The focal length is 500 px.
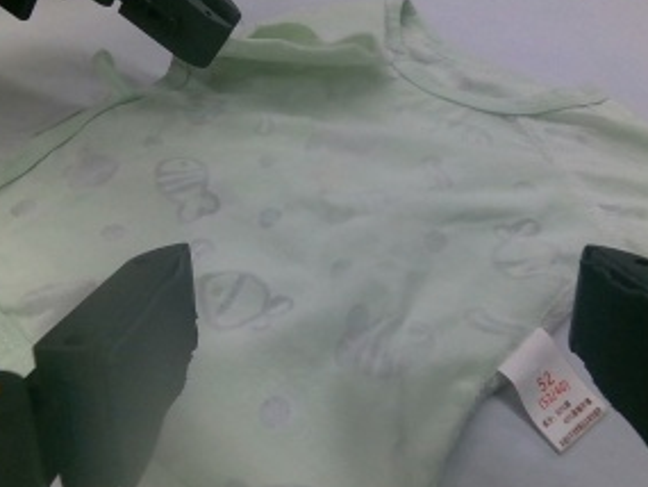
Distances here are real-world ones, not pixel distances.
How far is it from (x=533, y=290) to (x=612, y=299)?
7.9 cm

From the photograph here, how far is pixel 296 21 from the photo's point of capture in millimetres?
257

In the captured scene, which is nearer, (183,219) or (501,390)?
(501,390)

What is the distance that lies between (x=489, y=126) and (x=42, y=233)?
0.187 meters

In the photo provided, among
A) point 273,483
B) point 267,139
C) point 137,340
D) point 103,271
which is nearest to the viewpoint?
point 137,340

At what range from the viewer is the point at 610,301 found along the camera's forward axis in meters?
0.082

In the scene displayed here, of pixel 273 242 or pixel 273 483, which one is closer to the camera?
pixel 273 483

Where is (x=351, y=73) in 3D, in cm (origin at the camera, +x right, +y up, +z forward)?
(1.3, 8.2, 23.6)

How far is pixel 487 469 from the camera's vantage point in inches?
4.96

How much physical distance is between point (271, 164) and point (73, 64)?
0.480ft

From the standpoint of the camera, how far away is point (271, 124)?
0.217 m

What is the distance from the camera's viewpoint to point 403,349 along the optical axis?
0.147 m

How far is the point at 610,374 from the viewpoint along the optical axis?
83mm

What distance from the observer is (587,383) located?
0.139 metres

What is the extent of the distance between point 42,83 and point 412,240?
0.211 metres

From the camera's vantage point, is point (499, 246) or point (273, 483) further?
point (499, 246)

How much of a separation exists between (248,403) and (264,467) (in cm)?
1.8

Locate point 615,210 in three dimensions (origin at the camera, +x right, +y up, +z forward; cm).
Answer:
(10.9, 1.2, 18.1)

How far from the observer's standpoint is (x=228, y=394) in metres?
0.141

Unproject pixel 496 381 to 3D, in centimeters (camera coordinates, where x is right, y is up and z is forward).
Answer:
(4.9, -3.9, 13.8)

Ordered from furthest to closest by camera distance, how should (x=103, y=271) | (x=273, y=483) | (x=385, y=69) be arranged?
(x=385, y=69) > (x=103, y=271) > (x=273, y=483)

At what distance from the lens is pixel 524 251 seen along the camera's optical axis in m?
0.169

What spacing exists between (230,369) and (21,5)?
0.169 meters
